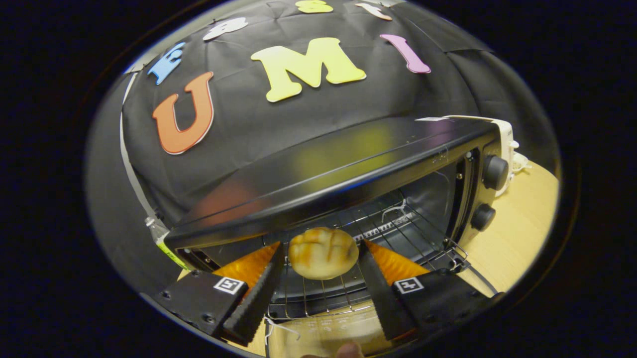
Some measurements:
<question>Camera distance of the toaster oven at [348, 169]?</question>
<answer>8.8 centimeters</answer>
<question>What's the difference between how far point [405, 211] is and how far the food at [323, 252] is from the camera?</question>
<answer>10.3 centimeters</answer>
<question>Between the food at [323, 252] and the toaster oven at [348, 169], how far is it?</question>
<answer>9.1 centimeters</answer>
